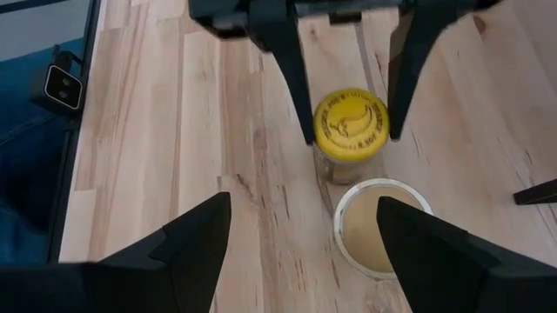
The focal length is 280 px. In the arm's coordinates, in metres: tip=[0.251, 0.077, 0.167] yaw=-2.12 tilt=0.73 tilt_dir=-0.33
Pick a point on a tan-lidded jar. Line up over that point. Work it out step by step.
Tan-lidded jar: pixel (361, 228)
Where the gripper would land: (325, 239)
Error right in the image ~ 0.025 m
Error up in the image ~ -0.001 m
Image right, in the arm's axes = (cos(yaw), sin(yaw)) = (cos(-2.12), sin(-2.12)) = (-0.522, -0.853)
Image up, in the arm's axes = (-sin(yaw), cos(yaw)) = (0.853, -0.522)
Move = error right * image right + error up * image up = 0.025 * (-0.522, -0.853) + (-0.001) * (0.853, -0.522) = (-0.014, -0.021) m
Target = tip + move = (0.251, 0.077) + (-0.014, -0.021) = (0.237, 0.056) m
Distance to move = sqrt((-0.014)**2 + (-0.021)**2) = 0.025 m
Already lined up (within 0.02 m)? 0.025 >= 0.02, so no
